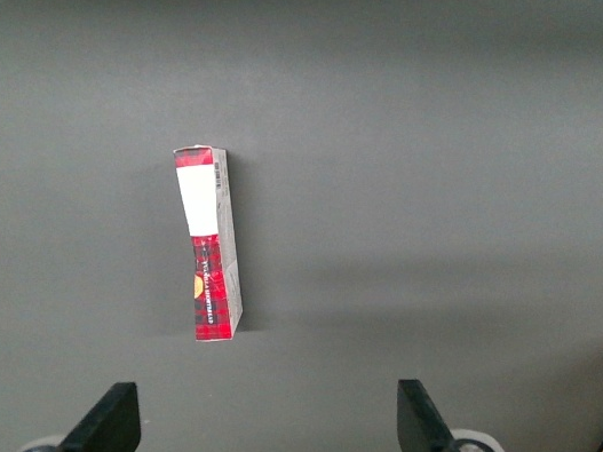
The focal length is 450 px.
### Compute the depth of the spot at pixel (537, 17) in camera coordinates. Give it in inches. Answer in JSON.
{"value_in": 19.4}

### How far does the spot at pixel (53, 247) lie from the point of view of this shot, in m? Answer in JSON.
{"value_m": 0.527}

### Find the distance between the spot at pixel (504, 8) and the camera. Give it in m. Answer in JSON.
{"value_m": 0.491}

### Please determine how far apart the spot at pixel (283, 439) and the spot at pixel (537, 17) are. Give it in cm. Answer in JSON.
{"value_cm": 59.1}

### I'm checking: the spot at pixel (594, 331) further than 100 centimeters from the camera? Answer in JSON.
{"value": false}

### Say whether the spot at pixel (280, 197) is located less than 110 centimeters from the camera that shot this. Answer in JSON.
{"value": true}

